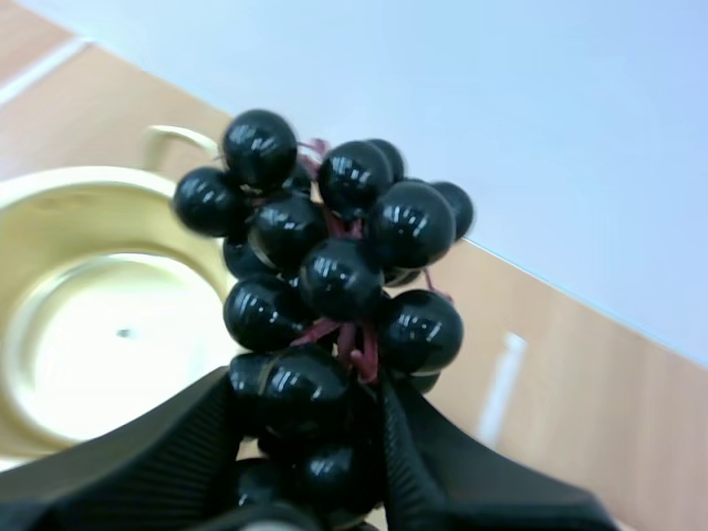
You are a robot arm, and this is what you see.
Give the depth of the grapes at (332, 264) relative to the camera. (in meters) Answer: around 0.099 meters
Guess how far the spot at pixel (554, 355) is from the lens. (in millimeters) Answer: around 324 millimeters
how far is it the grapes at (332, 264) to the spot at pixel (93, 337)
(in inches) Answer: around 6.3 inches
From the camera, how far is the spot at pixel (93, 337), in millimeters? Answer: around 200 millimeters
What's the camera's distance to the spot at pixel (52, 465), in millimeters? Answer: around 64 millimeters
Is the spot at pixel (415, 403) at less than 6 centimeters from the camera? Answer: no
